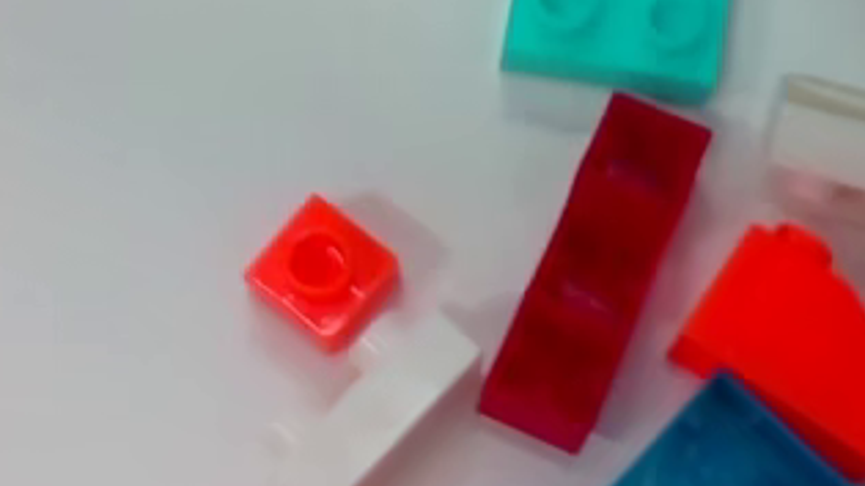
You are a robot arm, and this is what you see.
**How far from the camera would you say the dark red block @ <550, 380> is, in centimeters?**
around 21.9 centimeters

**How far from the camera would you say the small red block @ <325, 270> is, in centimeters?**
around 22.7 centimeters

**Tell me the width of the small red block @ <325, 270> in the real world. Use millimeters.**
around 17 millimeters

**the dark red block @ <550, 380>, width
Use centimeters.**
around 1.4 centimeters

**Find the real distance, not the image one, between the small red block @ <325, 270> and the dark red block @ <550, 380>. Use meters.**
around 0.034 meters

